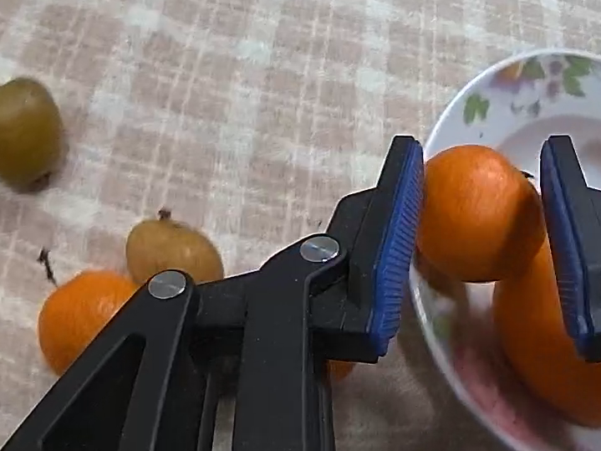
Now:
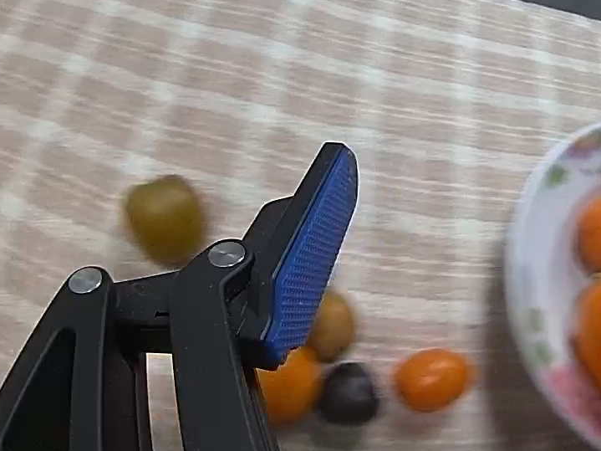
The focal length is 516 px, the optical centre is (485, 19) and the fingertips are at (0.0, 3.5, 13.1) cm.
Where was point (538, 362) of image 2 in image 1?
[437, 341]
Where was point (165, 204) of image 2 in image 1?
[14, 110]
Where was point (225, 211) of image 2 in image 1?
[86, 126]
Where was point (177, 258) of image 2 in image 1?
[25, 175]
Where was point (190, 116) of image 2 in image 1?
[64, 16]
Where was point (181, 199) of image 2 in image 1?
[32, 106]
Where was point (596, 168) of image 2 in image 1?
[523, 105]
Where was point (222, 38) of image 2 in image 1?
out of view
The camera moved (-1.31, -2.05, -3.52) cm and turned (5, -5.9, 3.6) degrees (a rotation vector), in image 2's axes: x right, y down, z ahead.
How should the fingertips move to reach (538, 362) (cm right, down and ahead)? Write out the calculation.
In image 1: (437, 341)
Lens distortion: too large to triangulate
Depth ~ 15.0 cm
Right of the camera ~ 1.8 cm
Down from the camera ~ 11.9 cm
Offset = (right, down, depth) - fingertips = (1.8, 11.9, 15.0) - (0.0, 3.5, 13.1) = (1.8, 8.4, 1.9) cm
Between the fingers? no
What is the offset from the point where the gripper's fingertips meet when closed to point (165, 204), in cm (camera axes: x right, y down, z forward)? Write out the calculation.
In image 1: (14, 110)
Lens distortion: too large to triangulate
Depth ~ 14.7 cm
Right of the camera ~ -11.2 cm
Down from the camera ~ 6.5 cm
Offset = (right, down, depth) - fingertips = (-11.2, 6.5, 14.7) - (0.0, 3.5, 13.1) = (-11.2, 3.0, 1.6) cm
Between the fingers? no
